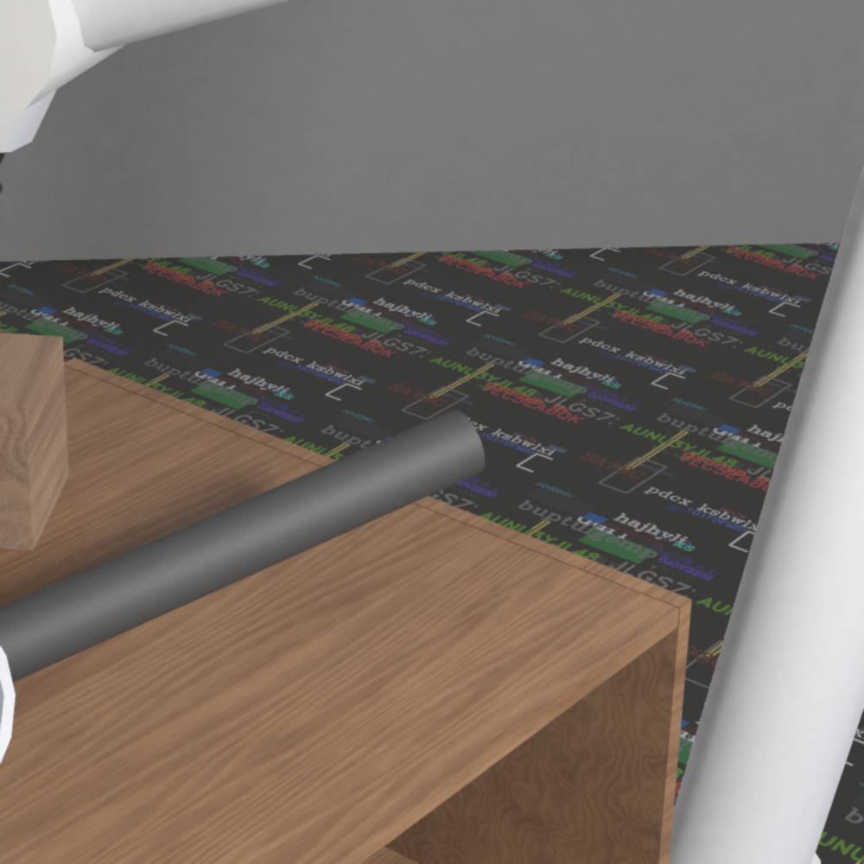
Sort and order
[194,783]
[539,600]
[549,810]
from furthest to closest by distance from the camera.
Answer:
[549,810] → [539,600] → [194,783]

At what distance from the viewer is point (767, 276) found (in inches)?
176.84

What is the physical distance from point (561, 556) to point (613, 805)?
95 mm

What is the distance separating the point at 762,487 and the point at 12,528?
9.793 feet

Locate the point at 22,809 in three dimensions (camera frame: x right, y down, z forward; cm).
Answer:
(-11.9, 11.0, 71.3)

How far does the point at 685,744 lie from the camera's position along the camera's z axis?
3.130 meters

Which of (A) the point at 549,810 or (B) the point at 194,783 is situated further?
(A) the point at 549,810

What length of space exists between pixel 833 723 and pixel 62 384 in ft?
1.489

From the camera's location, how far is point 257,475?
90.0cm

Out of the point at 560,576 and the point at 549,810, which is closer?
the point at 560,576

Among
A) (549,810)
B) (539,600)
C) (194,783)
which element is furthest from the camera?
(549,810)

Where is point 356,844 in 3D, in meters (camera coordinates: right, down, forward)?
(-0.022, 0.118, 0.702)

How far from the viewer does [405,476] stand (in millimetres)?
767

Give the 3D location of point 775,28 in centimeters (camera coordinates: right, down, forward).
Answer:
(62.2, -73.0, 443.3)

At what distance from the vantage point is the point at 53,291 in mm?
4344

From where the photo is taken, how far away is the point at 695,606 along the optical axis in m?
3.437

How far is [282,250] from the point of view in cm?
451.5

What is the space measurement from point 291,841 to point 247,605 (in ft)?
0.432

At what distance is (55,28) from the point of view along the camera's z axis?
1.082m

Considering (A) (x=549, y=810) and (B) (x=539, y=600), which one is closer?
(B) (x=539, y=600)

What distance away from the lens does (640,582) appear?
83.7 cm

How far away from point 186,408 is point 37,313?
3.372m

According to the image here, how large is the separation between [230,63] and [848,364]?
11.074 feet
